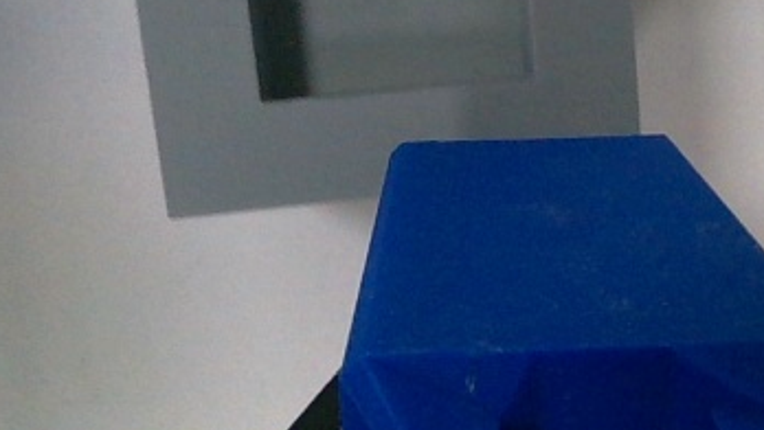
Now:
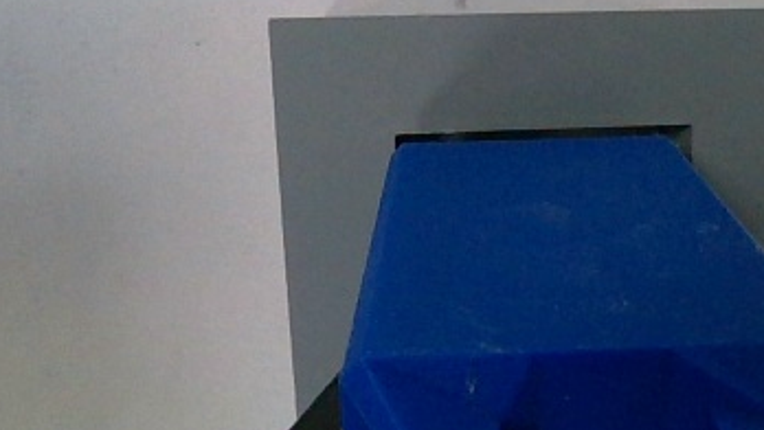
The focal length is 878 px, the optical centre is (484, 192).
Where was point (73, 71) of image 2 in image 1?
out of view
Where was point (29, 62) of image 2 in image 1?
out of view
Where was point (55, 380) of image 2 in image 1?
out of view
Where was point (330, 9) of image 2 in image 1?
out of view
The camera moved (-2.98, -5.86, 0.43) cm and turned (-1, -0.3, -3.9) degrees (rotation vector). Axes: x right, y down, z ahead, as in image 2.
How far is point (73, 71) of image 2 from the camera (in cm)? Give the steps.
Match in image 1: out of view, so can't triangulate
Depth ≈ 21.6 cm
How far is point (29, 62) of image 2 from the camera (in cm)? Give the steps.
Match in image 1: out of view, so can't triangulate
Depth ≈ 21.4 cm
